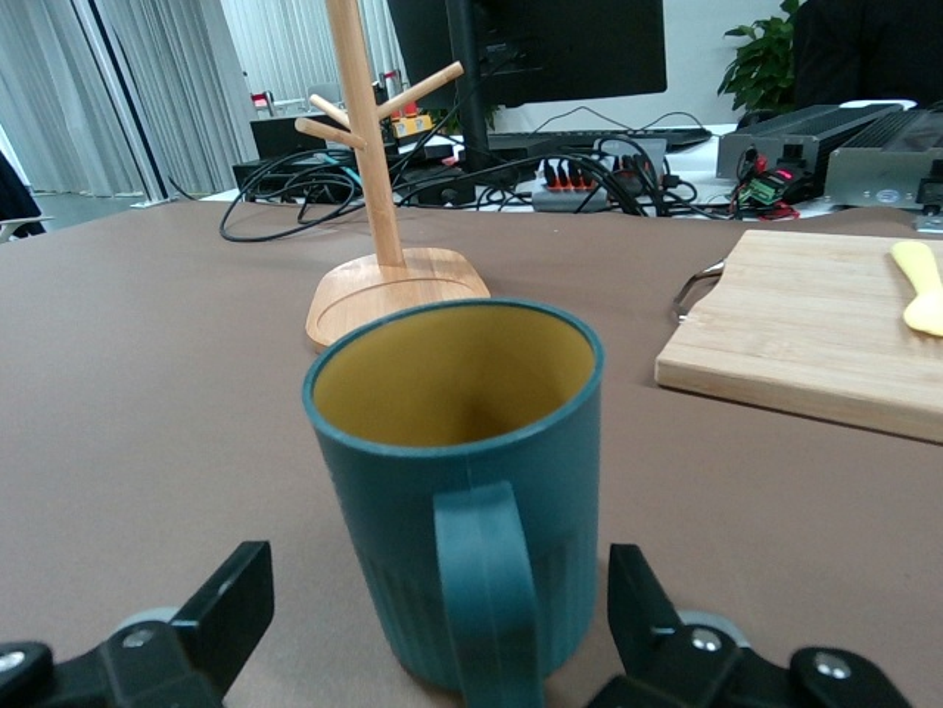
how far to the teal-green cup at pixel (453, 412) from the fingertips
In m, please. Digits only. 0.060
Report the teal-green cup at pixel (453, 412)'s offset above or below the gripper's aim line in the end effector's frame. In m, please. up: 0.040
